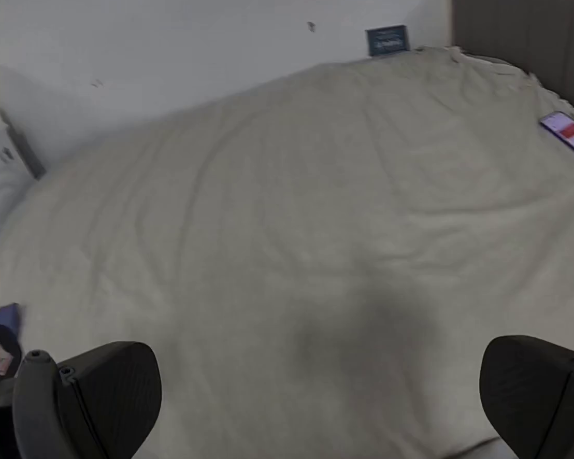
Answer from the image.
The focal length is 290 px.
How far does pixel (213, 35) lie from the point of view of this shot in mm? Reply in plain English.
Looks like 977 millimeters.
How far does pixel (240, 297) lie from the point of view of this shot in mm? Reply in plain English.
Looks like 405 millimeters.
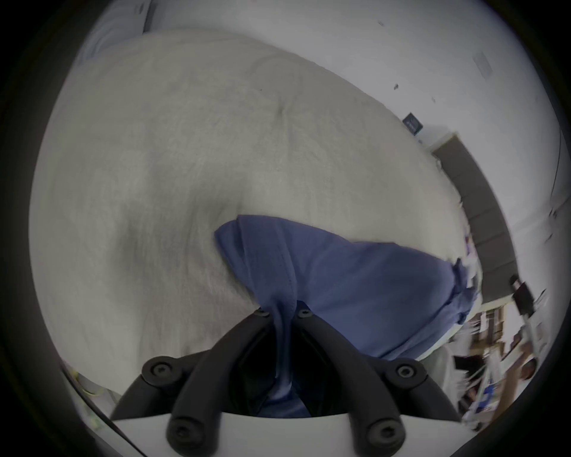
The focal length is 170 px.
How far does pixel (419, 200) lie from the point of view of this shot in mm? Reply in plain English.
Looks like 315 millimeters.
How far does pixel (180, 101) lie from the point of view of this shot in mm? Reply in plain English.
Looks like 141 millimeters.
